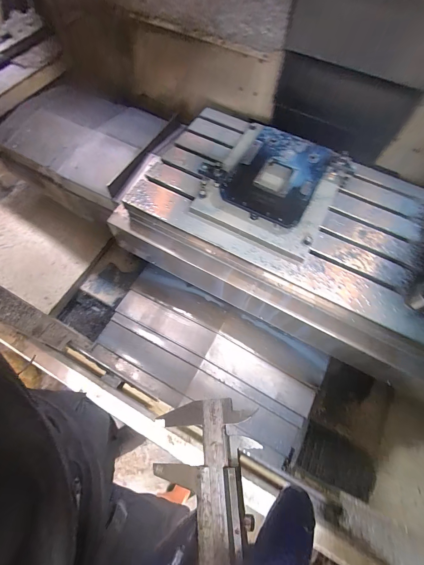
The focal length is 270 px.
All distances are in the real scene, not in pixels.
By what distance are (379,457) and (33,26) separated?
236.5 centimetres

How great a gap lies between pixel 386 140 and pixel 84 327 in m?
1.753

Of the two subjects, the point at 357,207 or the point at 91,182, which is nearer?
the point at 357,207

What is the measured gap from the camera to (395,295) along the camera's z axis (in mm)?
776

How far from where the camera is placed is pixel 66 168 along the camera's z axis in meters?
1.122

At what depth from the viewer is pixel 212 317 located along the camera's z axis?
3.515 feet

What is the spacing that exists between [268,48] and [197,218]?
93.8 centimetres

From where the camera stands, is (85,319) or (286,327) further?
(85,319)

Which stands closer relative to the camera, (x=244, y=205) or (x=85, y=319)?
(x=244, y=205)

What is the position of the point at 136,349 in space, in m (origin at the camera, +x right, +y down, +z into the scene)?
(-0.289, 0.258, 1.042)

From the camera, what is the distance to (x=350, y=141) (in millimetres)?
1395

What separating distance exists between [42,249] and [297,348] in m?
1.303

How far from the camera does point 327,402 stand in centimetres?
119.9

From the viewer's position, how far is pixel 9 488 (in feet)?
0.736

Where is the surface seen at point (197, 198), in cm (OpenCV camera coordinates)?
(-4.6, -27.3, 87.6)

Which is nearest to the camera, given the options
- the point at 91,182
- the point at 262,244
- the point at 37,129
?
the point at 262,244

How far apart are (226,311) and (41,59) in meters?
1.483

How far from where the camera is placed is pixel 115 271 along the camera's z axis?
1.430 meters

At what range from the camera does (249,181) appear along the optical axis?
2.771ft

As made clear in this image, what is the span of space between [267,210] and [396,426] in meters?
1.036

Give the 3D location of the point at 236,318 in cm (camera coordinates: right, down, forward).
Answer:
(9.6, 14.2, 106.4)

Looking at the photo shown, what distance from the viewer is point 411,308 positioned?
0.751m

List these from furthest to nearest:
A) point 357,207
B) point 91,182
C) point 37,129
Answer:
point 37,129 → point 91,182 → point 357,207
